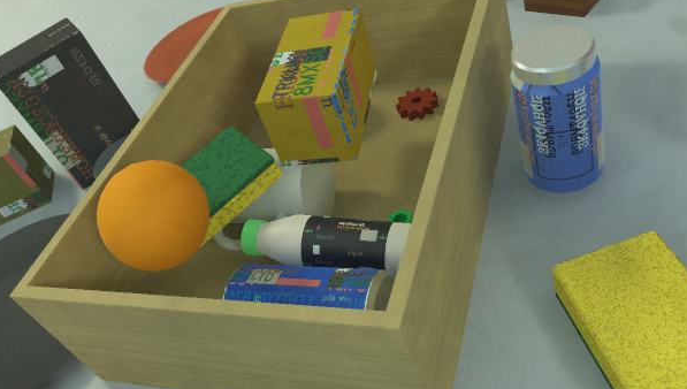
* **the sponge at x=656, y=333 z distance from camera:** 379 millimeters
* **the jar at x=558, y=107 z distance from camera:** 459 millimeters
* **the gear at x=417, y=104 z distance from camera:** 652 millimeters
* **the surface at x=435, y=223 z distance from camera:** 395 millimeters
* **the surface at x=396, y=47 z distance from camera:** 677 millimeters
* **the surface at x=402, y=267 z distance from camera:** 361 millimeters
